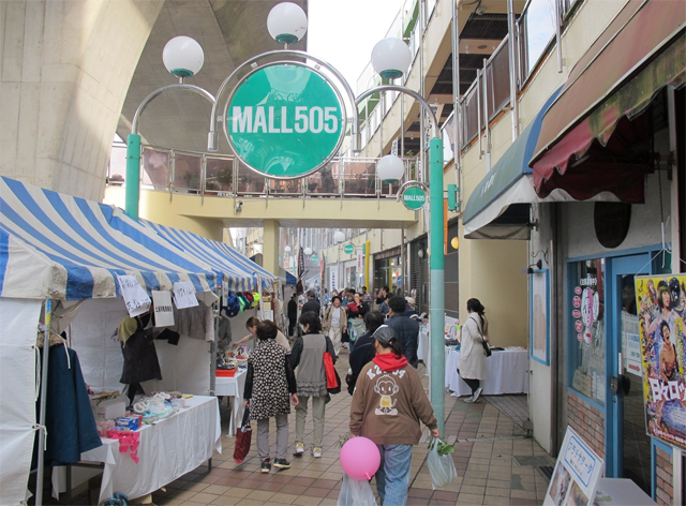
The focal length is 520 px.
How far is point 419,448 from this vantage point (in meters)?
6.62

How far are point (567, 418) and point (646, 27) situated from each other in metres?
4.78

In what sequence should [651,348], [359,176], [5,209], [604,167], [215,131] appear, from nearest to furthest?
1. [651,348]
2. [604,167]
3. [5,209]
4. [215,131]
5. [359,176]

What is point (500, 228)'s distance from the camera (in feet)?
23.6

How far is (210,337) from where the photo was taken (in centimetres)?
706

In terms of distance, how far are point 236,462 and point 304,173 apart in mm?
3423

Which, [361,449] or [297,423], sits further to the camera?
[297,423]

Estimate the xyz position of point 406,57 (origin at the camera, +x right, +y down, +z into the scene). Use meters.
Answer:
(0.73, -2.25, 5.99)

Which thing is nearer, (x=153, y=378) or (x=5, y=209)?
(x=5, y=209)

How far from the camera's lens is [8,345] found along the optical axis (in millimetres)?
3789

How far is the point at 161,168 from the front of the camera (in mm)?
15477

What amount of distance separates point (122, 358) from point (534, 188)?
5972 mm

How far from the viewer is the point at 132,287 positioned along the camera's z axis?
4828mm

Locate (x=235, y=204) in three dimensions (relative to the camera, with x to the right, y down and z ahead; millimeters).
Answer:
(-3372, -1526, 16281)

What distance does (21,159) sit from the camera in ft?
25.8

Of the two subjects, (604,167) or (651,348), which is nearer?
(651,348)

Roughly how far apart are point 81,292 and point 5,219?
37.0 inches

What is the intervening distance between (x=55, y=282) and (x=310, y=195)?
1316 cm

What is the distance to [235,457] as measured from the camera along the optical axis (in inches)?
232

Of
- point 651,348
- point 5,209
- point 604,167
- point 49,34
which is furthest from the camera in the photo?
point 49,34

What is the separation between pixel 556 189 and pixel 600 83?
1.75 m

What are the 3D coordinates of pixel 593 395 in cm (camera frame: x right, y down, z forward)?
(249, 141, 517)

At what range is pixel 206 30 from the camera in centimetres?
1511
